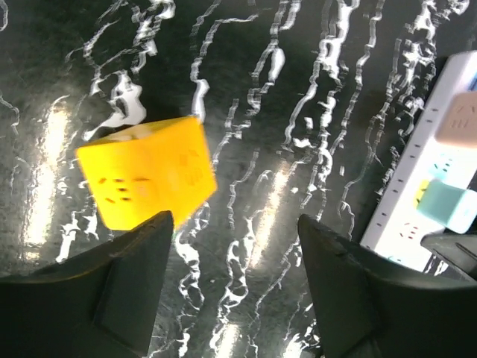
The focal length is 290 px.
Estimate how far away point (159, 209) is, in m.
0.175
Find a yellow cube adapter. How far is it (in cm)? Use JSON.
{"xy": [146, 169], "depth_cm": 16.8}
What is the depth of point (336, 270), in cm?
9.1
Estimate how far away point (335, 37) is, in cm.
26.7
